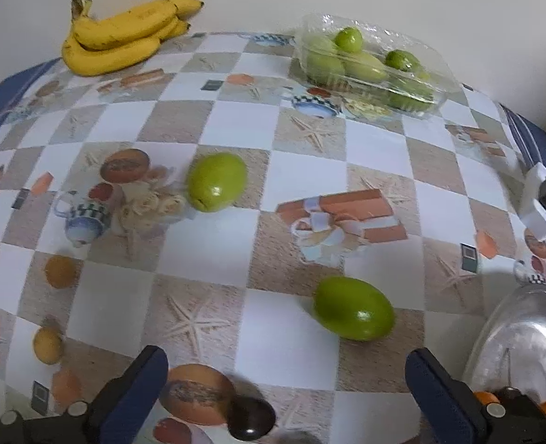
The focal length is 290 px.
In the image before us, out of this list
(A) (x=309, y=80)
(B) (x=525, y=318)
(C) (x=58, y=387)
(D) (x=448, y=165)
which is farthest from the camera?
(A) (x=309, y=80)

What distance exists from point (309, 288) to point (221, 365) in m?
0.078

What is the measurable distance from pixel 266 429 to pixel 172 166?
0.701ft

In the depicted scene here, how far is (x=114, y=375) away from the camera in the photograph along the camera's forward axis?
0.152 m

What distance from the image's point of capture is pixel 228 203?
20.0 centimetres

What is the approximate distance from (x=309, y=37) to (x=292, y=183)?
20.3cm

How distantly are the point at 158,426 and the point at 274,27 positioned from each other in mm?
492

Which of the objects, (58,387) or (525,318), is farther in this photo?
(525,318)

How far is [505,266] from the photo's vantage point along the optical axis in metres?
0.207

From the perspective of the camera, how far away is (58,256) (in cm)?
17.4

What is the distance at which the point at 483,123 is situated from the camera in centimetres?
31.7

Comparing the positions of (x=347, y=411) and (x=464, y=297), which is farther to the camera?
(x=464, y=297)

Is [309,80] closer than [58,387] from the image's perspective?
No

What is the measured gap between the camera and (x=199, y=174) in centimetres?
19.2

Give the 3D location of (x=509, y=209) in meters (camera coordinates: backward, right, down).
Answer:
(-0.243, 0.265, -0.025)

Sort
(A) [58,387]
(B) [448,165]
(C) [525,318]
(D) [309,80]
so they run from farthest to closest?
(D) [309,80] → (B) [448,165] → (C) [525,318] → (A) [58,387]

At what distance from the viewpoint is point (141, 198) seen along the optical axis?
8.63 inches

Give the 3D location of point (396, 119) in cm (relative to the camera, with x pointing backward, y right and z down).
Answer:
(-28.5, 13.4, -11.8)

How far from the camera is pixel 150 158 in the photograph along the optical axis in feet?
0.789

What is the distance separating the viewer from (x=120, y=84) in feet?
0.994

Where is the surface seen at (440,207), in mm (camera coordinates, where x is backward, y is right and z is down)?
(-232, 154, -18)

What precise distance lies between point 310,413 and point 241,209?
0.153 metres

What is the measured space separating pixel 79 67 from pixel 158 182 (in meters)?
0.284
